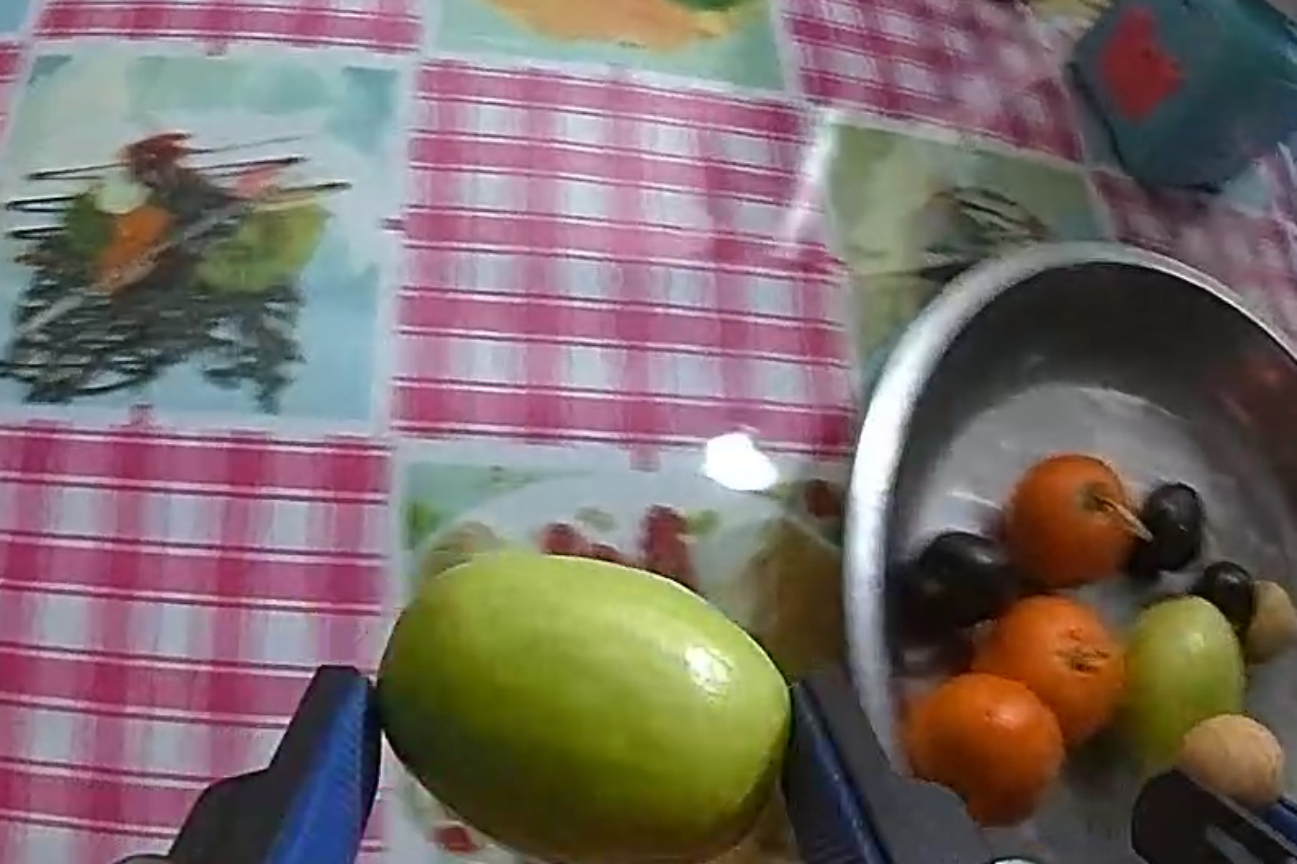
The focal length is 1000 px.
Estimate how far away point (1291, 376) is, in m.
0.27
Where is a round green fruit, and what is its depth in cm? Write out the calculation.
Position in the image: (582, 708)
Edge pixels: (381, 669), (780, 757)
Apparent size = sqrt((780 - 381)**2 + (757 - 669)**2) = 409 px
Physical size ~ 4.5 cm
Distance = focal length * physical size / apparent size = 1000 * 4.5 / 409 = 11.0 cm
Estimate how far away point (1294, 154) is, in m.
0.38
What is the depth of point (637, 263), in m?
0.27
